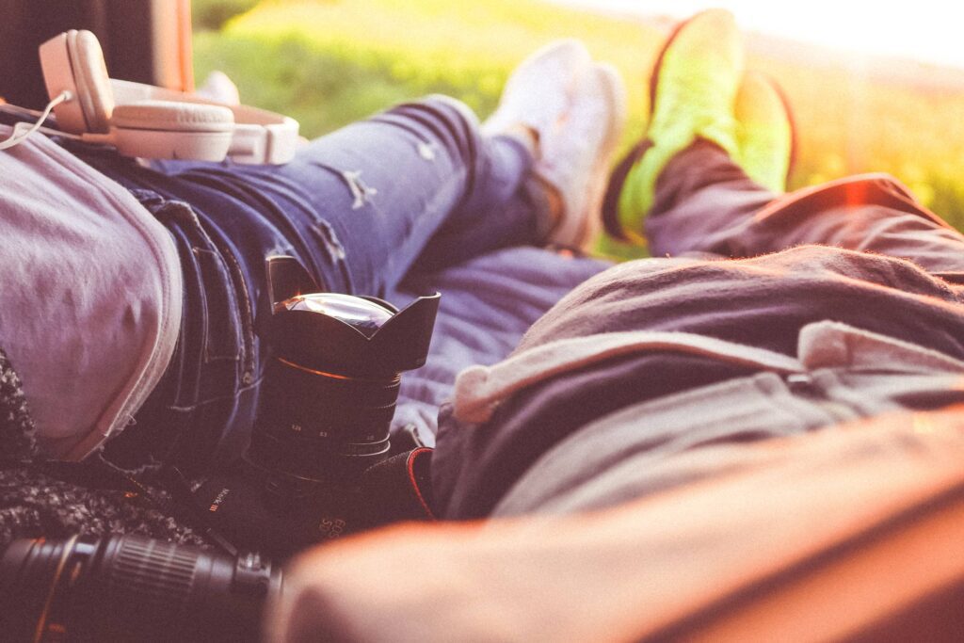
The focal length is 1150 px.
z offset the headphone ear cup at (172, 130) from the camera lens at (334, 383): 11.9 cm
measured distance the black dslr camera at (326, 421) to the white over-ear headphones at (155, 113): 24.5 cm
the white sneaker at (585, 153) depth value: 131.8 cm
